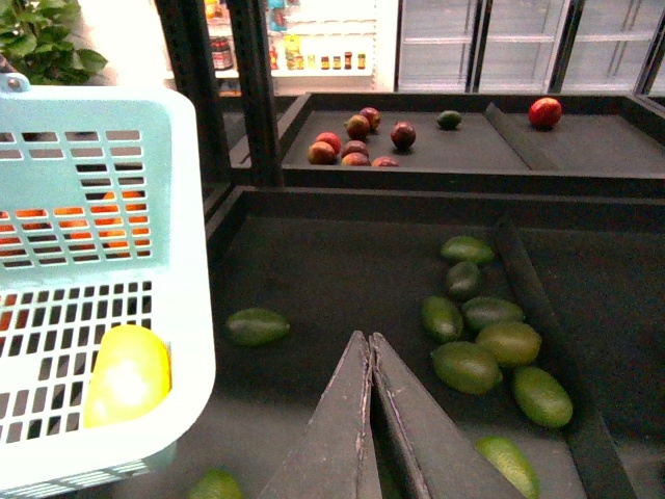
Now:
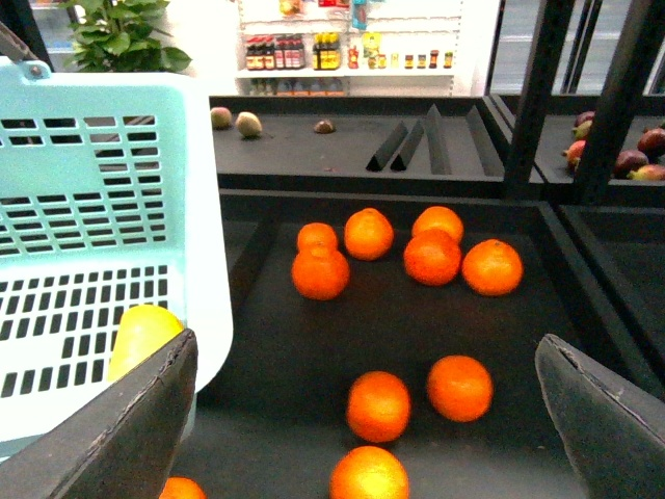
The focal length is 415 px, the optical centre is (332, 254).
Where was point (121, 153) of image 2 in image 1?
[104, 168]
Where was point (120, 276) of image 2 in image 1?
[102, 292]
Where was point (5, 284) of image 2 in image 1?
out of view
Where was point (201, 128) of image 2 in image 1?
[186, 143]
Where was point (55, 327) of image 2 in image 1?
[33, 347]
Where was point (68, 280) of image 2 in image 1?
[47, 296]
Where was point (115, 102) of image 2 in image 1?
[99, 117]
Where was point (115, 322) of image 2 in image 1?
[96, 342]
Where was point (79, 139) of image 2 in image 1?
[60, 154]
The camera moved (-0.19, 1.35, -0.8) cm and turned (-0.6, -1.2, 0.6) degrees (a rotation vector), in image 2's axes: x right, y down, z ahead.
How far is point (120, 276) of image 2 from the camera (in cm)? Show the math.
Match in image 1: (102, 292)
Lens distortion: small
With the camera's turn undone = (102, 292) rotated by (0.6, 1.2, -0.6) degrees = (114, 290)
Shift in y = 290 − 276 = 14 px
Pixels from centre = 290 − 254 = 36 px
Depth = (focal length × move down − pixels from centre × move ahead) / shift = (415 × 1.35 − 36 × (-0.8)) / 14 = (560.25 − (-28.8)) / 14 = 589.05 / 14 = 42.1 cm
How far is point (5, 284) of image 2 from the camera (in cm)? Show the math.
Match in image 1: out of view, so can't triangulate
Depth by eye ≈ 41.8 cm
